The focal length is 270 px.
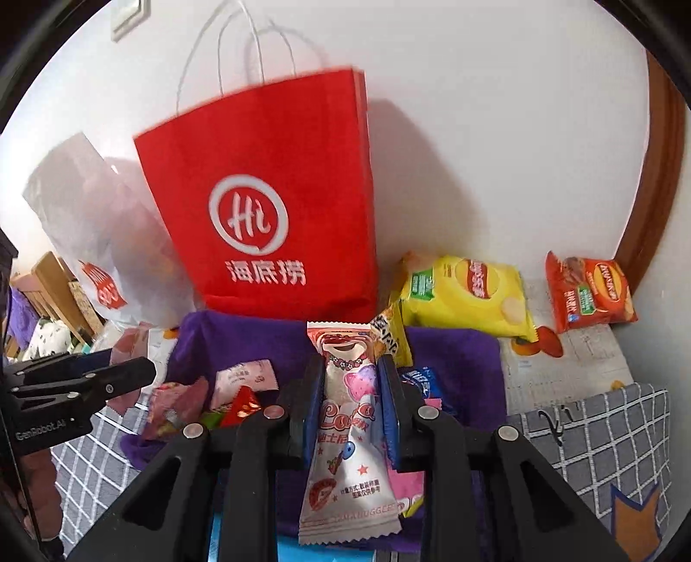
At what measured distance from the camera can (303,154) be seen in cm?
18.0

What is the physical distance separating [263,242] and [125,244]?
0.627 ft

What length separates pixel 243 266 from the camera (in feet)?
0.89

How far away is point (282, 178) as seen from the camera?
197 millimetres

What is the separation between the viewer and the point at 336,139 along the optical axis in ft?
0.55

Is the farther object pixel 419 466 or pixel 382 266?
pixel 382 266

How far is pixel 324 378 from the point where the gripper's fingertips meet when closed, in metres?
0.03

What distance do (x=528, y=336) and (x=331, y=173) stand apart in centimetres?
27.7

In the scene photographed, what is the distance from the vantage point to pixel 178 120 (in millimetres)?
158

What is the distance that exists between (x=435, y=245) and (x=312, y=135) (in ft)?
0.78

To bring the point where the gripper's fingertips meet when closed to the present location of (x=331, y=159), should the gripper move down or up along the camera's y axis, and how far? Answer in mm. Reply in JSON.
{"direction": "up", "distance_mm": 136}

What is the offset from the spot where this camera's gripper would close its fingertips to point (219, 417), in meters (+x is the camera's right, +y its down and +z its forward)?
(-0.110, 0.065, 0.055)

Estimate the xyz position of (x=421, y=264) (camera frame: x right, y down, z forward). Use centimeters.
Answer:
(8.7, -3.6, 31.9)

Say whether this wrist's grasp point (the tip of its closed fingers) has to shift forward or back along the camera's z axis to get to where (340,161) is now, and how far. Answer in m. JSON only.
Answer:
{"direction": "forward", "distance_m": 0.051}

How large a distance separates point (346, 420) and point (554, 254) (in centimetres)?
41.6

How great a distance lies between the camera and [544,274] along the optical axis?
0.35m

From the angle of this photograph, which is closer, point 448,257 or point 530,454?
point 530,454

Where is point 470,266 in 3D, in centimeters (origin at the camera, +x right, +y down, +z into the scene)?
(15.2, -3.5, 31.3)

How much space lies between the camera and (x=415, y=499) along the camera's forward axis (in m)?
0.13

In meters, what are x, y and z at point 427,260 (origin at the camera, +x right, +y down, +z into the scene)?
(0.097, -0.042, 0.325)

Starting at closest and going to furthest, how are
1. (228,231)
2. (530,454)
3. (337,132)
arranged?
(530,454)
(337,132)
(228,231)

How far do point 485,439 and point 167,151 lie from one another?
0.979 feet

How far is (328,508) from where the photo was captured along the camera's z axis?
6.8 centimetres

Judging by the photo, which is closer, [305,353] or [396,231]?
[305,353]

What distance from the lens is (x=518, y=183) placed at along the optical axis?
0.902ft

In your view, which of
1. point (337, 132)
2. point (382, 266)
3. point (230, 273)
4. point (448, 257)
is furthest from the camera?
point (382, 266)

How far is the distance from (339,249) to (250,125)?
0.13m
